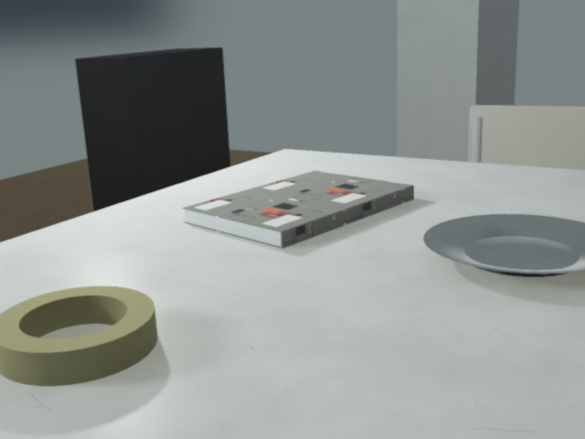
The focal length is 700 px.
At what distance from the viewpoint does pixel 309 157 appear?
113.4cm

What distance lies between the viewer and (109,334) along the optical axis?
0.460 meters

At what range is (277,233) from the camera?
696 mm

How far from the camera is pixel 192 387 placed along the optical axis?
1.433ft

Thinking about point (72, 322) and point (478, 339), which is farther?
point (72, 322)

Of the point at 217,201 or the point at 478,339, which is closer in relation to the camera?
the point at 478,339

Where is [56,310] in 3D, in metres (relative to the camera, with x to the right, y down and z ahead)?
(-0.180, 0.070, 0.522)

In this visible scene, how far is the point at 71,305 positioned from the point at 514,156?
1568mm

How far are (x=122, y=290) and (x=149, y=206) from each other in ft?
1.157

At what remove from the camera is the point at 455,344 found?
0.483m

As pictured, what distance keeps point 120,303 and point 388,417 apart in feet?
0.738

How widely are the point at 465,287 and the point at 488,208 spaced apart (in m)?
0.249

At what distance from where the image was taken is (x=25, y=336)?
461mm

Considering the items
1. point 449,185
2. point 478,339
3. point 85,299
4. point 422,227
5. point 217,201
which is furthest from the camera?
point 449,185

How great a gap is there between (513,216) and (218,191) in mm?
392

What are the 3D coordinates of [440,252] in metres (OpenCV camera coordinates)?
(0.129, 0.029, 0.616)

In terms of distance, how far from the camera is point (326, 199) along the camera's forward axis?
0.800m

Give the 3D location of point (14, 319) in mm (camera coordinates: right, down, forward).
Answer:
(-199, 72, 488)

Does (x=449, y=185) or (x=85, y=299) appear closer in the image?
(x=85, y=299)

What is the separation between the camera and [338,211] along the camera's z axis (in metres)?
0.752

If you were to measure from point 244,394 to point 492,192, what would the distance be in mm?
542

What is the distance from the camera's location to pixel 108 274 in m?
0.640

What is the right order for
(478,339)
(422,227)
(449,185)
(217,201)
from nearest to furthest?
(478,339)
(422,227)
(217,201)
(449,185)
